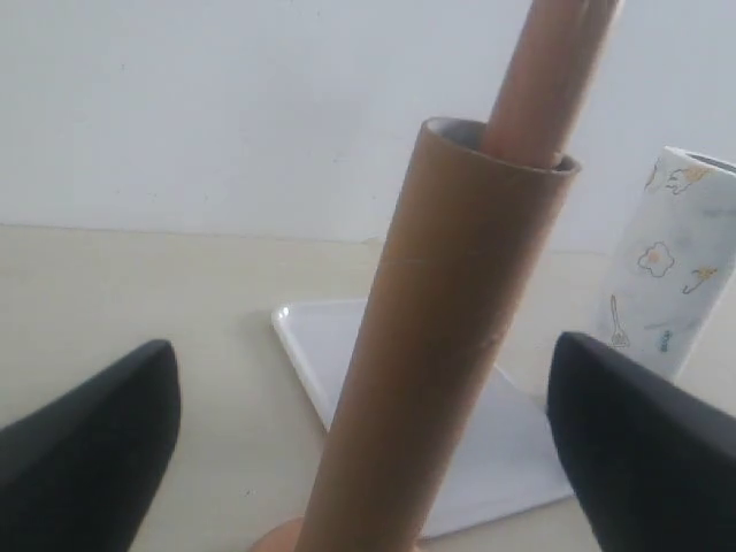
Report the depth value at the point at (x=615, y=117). It's roughly 0.799 meters from the lens.
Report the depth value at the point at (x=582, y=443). It's roughly 0.106 meters from the lens.
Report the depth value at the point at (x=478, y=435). It's roughly 0.462 meters from the lens.
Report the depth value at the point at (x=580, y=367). It's roughly 0.106 meters from the lens.
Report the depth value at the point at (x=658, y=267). It's roughly 0.420 meters from the lens.
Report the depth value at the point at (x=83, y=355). It's roughly 0.442 meters from the lens.
